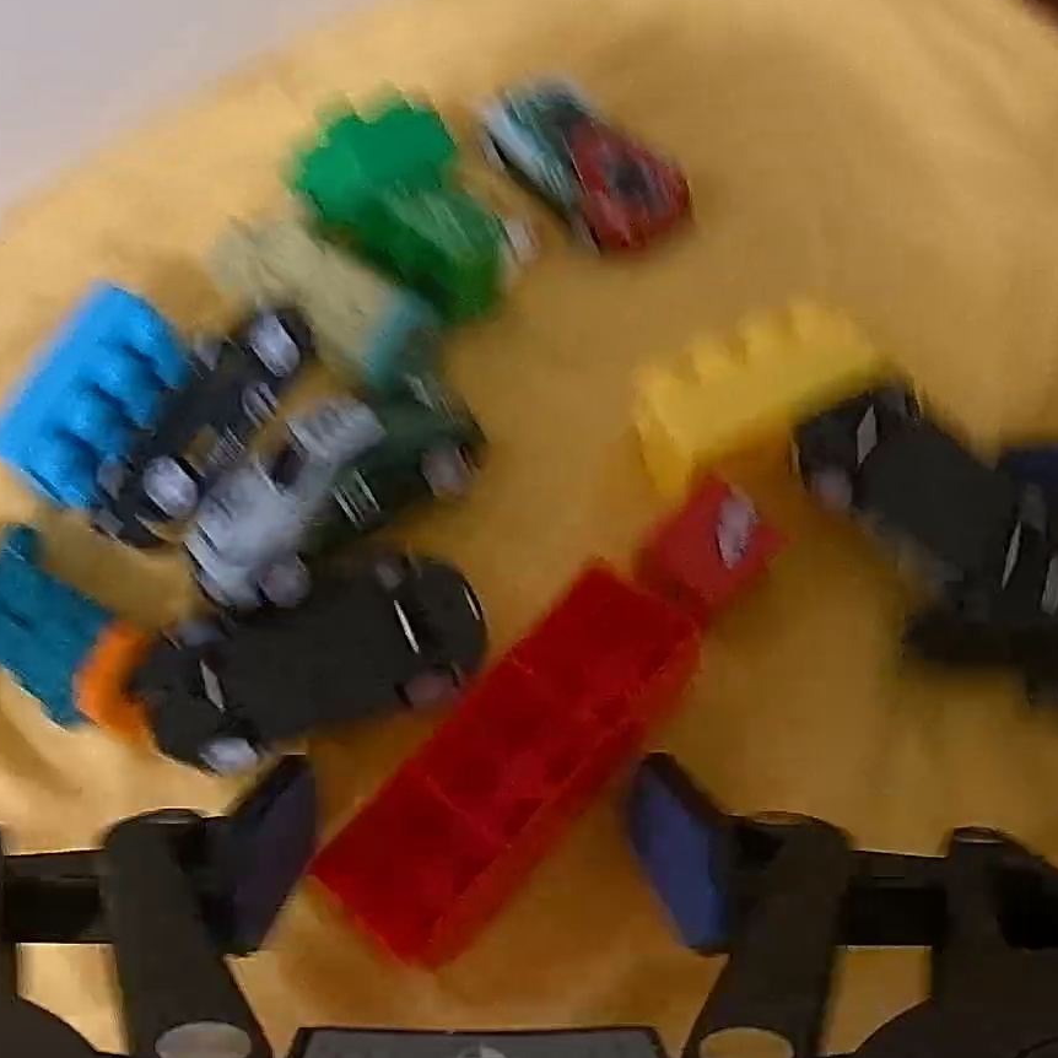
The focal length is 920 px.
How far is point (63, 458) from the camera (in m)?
0.182
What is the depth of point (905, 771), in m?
0.153
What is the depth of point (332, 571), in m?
0.171
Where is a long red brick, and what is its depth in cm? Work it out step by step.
Pixel: (522, 751)
Opposite edges: (365, 927), (665, 600)
Size in the image = √((665 − 365)² + (927 − 600)²) = 444 px
True size ≈ 7.2 cm
Depth = focal length × true size / size in the image = 920 × 7.2 / 444 = 14.9 cm
